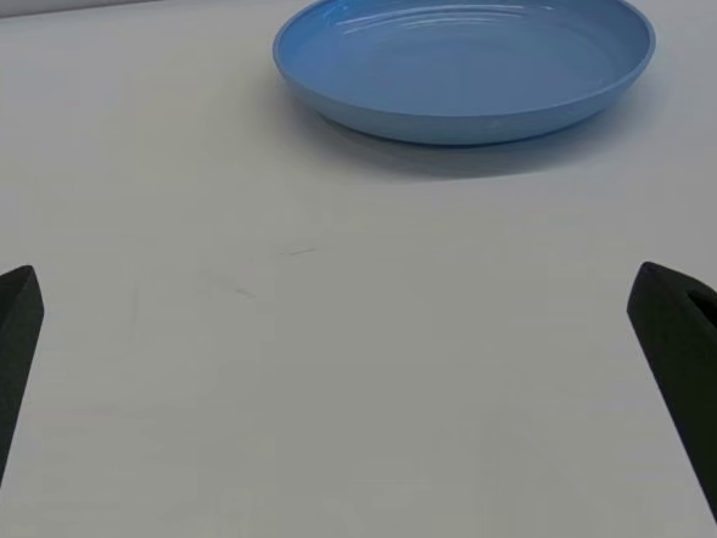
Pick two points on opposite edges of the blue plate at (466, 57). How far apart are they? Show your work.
Physical size ≈ 19.6 cm
Edges: (275, 58), (649, 58)
Apparent size = 649 − 275 = 374 px
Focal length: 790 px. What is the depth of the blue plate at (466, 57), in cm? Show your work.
Distance = focal length × physical size / apparent size = 790 × 19.6 / 374 = 41.4 cm
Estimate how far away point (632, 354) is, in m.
0.270
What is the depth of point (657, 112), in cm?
39.5
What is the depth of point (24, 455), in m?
0.262
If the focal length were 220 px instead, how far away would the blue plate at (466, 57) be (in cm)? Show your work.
Distance = focal length × physical size / apparent size = 220 × 19.6 / 374 = 11.5 cm
